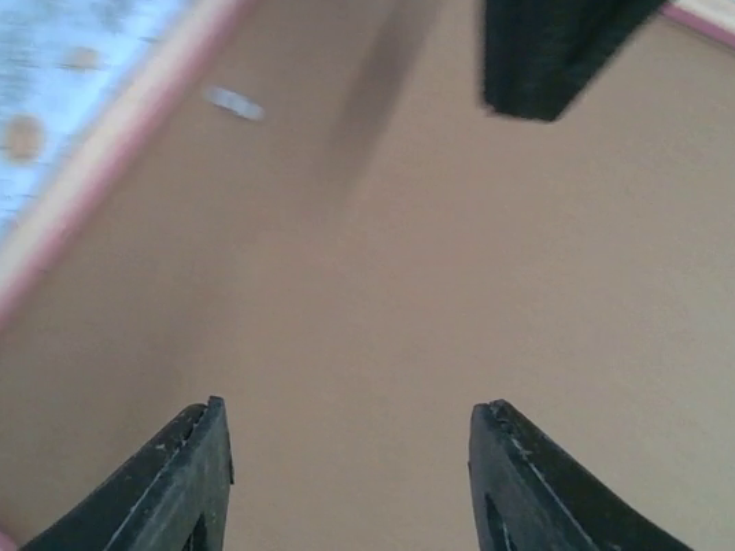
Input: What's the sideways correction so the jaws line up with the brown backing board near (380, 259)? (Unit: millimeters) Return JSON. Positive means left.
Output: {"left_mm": -14}
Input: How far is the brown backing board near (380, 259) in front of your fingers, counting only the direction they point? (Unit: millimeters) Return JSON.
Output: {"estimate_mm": 137}
